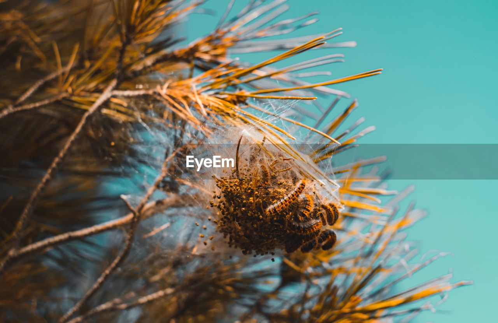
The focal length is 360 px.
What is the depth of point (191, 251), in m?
0.26
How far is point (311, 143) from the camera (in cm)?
19.8
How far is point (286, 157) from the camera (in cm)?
18.8
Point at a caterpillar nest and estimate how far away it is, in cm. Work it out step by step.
Location: (273, 205)
Opposite edges: (213, 176), (335, 238)
Size in the image = √((335 - 213)² + (238 - 176)²) = 137 px
Real size ≈ 7.2 cm
Depth = focal length · real size / size in the image = 360 · 7.2 / 137 = 18.9 cm
